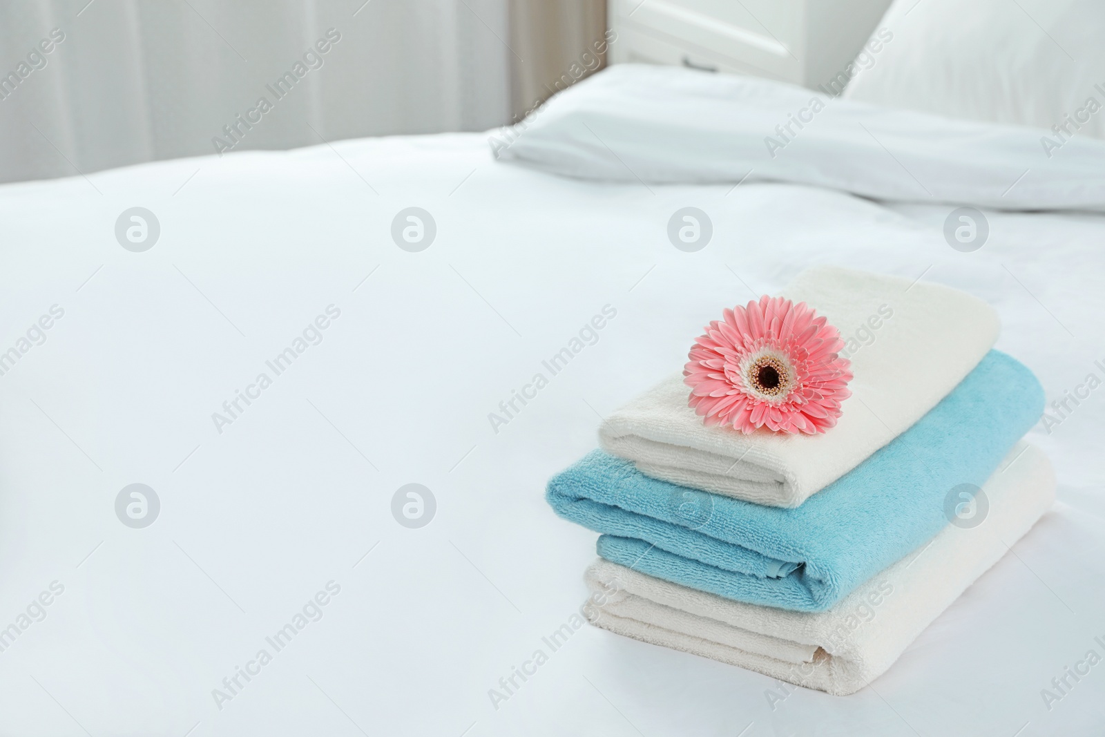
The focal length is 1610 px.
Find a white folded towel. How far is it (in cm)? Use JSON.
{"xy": [853, 620], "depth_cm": 94.8}
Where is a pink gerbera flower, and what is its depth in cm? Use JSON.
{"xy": [769, 368], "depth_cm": 100.7}
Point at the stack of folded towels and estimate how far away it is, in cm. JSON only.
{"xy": [821, 497], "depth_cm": 97.8}
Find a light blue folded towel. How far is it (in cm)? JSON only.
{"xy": [824, 519], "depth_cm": 95.7}
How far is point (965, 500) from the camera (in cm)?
104.4
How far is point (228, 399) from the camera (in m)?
1.28
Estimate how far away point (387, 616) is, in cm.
108.7
